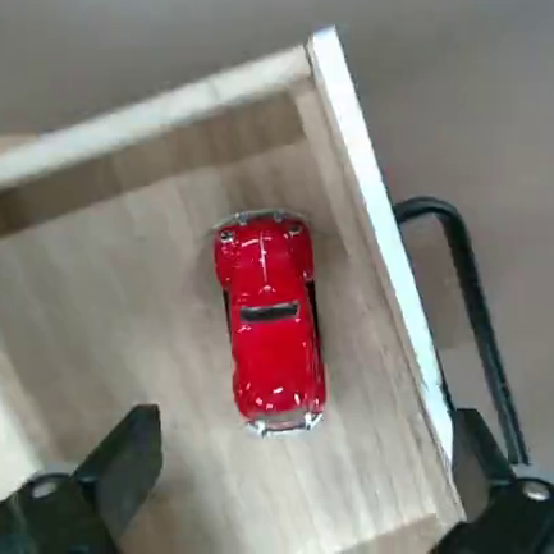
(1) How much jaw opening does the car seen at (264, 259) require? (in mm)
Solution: 40 mm
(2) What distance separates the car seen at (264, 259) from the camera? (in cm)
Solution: 22.1 cm
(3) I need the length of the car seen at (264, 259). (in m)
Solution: 0.105 m
